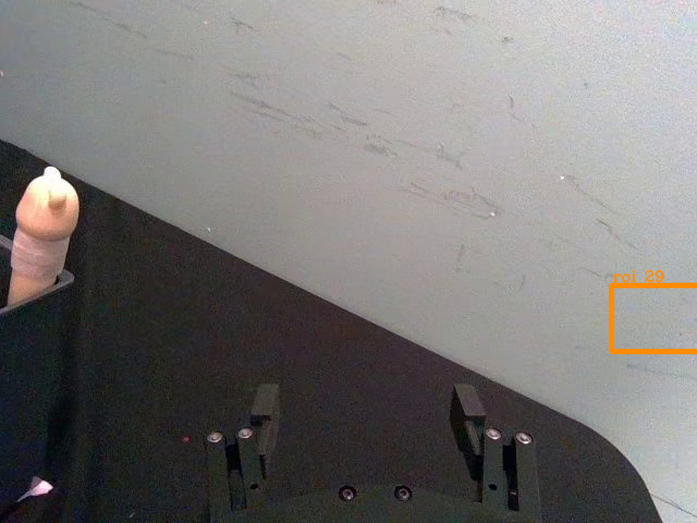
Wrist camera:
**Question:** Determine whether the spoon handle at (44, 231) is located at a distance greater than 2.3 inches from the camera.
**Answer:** Yes.

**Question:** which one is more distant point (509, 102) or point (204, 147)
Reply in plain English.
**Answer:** Probably point (204, 147).

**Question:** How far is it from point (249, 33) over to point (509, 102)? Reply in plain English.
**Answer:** About 9.3 inches apart.

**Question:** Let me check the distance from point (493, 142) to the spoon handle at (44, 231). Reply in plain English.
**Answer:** It comes to 13.0 inches.

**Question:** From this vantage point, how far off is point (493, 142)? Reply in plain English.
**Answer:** About 14.2 inches.

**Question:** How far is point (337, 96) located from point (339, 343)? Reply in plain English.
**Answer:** My estimate is 8.9 inches.

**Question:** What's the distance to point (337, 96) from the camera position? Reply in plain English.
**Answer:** 15.1 inches from the camera.

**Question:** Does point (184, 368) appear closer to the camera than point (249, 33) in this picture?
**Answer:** Yes.

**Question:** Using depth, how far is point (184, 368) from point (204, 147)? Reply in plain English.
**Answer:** Estimated: 9.3 inches.

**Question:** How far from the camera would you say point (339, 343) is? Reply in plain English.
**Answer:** Point (339, 343) sits about 15.7 inches away.

